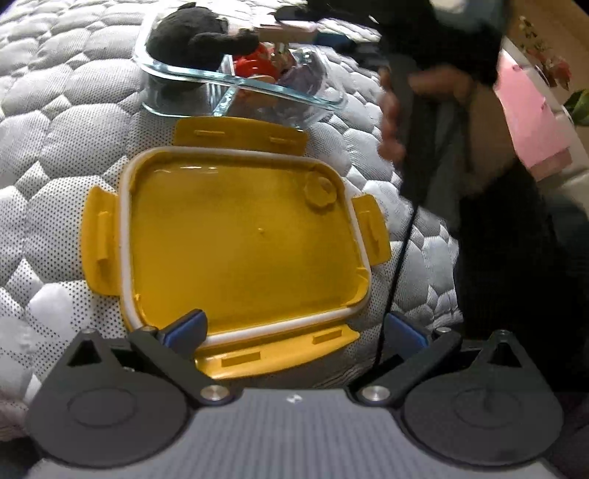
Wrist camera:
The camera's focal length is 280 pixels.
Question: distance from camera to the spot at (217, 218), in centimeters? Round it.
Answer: 17 cm

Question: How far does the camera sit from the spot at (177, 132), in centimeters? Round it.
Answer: 17 cm

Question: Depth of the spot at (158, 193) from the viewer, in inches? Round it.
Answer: 6 in

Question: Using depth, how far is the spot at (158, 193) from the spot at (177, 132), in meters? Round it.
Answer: 0.05 m

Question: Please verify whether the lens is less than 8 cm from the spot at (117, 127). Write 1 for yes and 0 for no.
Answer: 0

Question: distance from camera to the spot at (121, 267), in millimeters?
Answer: 130 mm

